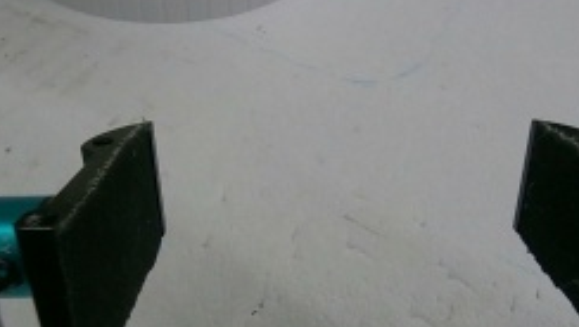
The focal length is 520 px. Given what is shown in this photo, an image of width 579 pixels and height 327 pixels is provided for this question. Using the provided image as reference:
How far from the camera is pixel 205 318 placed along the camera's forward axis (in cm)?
14.8

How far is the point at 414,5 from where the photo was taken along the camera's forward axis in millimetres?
258

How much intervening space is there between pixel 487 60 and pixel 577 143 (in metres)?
0.15

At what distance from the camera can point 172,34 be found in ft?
0.77

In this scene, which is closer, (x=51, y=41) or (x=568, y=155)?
(x=568, y=155)

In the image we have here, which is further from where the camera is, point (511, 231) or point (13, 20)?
point (13, 20)

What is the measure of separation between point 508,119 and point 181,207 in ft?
0.44

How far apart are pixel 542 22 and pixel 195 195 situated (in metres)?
0.19

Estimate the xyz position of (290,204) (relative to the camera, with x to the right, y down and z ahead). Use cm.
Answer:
(0.1, 1.4, 17.6)

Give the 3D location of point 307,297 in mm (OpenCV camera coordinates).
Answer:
(5, 40, 153)

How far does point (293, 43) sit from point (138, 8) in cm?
7.2

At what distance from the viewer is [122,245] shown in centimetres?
9.2

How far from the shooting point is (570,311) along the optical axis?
15.3 centimetres

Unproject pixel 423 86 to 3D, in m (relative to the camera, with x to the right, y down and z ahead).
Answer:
(0.057, -0.032, 0.218)

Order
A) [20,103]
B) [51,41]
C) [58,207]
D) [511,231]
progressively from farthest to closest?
[51,41]
[20,103]
[511,231]
[58,207]

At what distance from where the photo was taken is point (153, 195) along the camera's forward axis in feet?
0.36

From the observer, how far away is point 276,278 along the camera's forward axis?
0.516 ft

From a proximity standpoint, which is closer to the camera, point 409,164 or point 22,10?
point 409,164

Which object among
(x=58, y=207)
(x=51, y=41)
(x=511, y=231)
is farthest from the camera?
(x=51, y=41)

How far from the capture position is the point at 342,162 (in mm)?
189

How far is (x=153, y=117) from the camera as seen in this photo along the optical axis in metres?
0.20

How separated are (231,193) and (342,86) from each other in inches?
2.80
